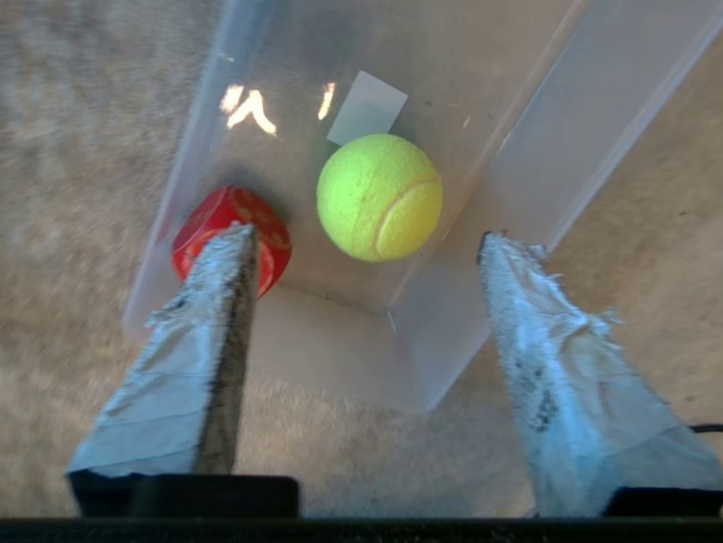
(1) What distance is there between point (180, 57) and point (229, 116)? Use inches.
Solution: about 1.4 inches
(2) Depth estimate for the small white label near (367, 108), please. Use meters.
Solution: about 0.268 meters
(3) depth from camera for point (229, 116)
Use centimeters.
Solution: about 25.7 centimeters
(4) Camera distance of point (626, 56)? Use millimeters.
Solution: about 235 millimeters
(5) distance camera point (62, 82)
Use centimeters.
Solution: about 23.5 centimeters
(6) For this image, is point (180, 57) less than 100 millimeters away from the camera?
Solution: no
